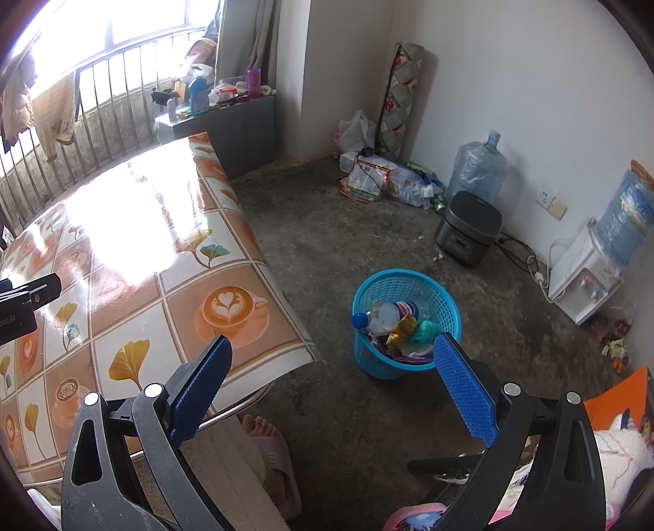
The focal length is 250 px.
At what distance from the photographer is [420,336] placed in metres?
0.523

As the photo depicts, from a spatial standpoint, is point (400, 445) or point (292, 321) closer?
point (292, 321)

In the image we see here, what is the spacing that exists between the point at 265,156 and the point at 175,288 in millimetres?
1283

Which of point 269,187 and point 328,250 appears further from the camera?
point 269,187

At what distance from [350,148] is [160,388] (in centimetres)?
144.8

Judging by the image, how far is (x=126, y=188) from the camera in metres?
0.307

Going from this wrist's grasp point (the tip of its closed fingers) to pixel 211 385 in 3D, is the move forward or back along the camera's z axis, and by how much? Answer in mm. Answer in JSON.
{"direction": "back", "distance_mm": 46}

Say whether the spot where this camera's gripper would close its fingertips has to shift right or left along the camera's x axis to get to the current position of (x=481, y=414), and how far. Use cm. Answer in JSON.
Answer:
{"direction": "right", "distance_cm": 4.6}

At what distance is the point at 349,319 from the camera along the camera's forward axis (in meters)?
0.746

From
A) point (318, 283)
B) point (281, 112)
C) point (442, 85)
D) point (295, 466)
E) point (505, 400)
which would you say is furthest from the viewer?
point (281, 112)

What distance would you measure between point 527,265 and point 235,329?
4.374ft

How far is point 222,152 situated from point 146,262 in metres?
1.052

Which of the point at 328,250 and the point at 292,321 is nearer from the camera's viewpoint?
the point at 292,321

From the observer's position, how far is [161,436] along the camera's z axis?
4.3 cm

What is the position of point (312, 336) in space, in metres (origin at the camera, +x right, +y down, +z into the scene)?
(-0.062, 0.190, 0.699)

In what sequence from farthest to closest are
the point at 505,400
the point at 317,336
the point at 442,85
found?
the point at 442,85
the point at 317,336
the point at 505,400

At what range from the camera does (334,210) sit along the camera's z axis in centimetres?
107.6

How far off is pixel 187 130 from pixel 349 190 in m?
0.817

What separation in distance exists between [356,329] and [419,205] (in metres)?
0.878

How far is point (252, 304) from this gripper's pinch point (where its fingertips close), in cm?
10.0

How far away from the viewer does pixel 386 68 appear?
115.6 centimetres

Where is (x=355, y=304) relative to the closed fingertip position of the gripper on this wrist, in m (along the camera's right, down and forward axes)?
(0.044, 0.036, 0.404)

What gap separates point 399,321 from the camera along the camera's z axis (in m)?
0.523

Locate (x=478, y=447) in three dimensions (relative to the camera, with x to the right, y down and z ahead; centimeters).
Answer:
(41.1, 50.7, 49.7)

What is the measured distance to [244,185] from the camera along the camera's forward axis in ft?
3.797

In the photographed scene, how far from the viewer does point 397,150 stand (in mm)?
1383

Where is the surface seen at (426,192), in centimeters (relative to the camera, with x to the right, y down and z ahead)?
(45.1, -37.9, 112.6)
